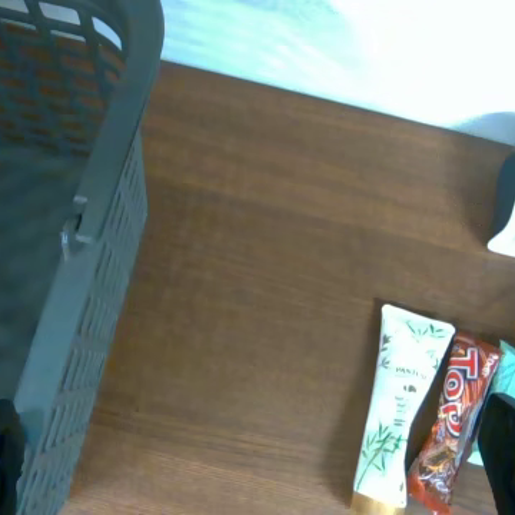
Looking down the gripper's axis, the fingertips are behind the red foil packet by 310 millimetres.
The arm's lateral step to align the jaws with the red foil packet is 223 millimetres right.
